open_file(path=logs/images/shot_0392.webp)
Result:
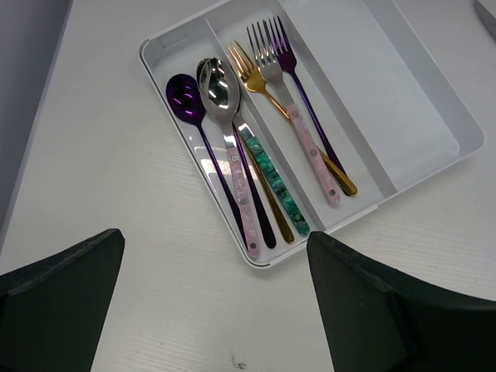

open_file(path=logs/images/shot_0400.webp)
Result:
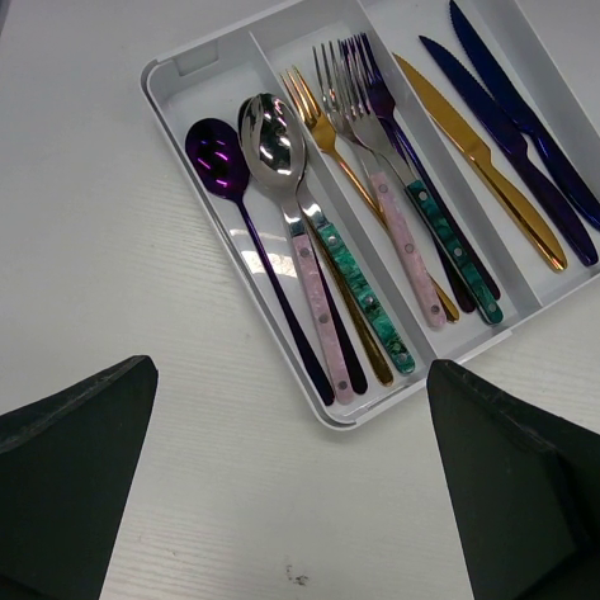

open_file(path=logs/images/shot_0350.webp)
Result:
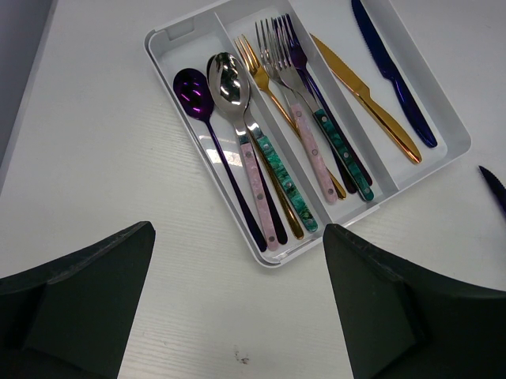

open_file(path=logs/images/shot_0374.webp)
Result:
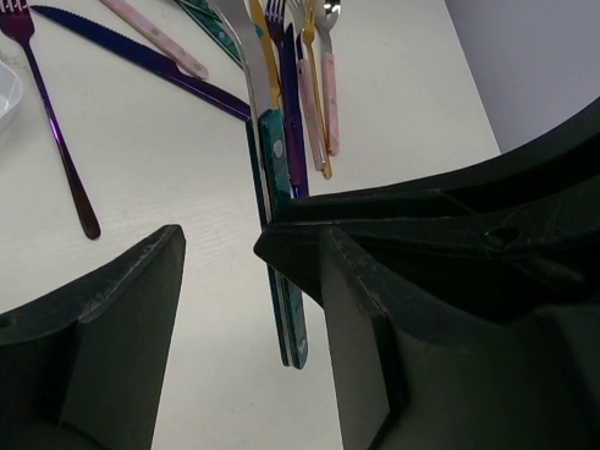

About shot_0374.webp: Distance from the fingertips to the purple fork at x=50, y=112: 9.9 inches.
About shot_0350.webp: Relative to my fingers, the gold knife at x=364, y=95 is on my right.
